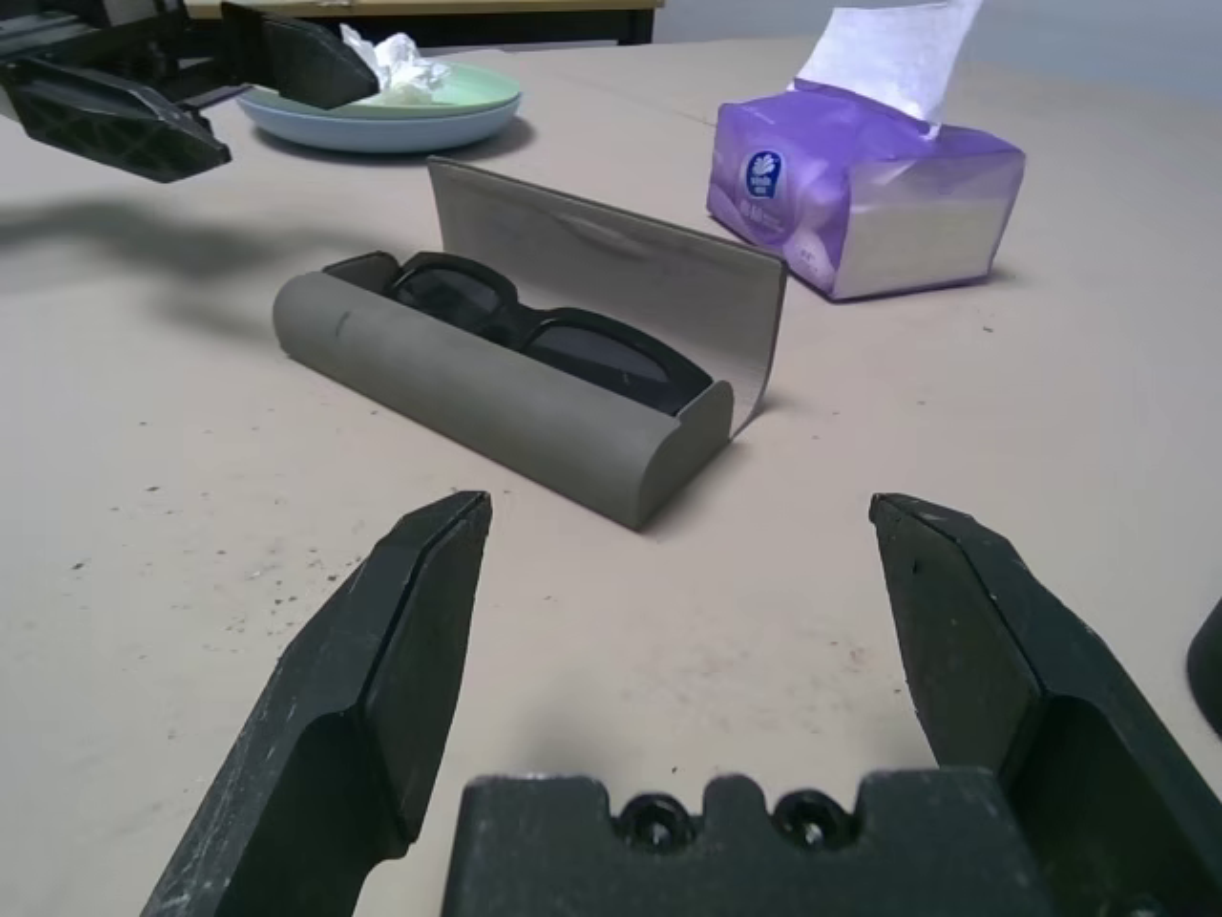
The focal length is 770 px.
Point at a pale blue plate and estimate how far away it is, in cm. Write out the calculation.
Position in the image: (325, 132)
Edge pixels: (254, 123), (506, 125)
Apparent size = √((506 - 254)² + (125 - 123)²) = 252 px
Real size ≈ 15.9 cm
Depth = focal length · real size / apparent size = 770 · 15.9 / 252 = 48.6 cm
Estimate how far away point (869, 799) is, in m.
0.063
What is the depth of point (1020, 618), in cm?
8.9
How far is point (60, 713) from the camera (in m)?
0.154
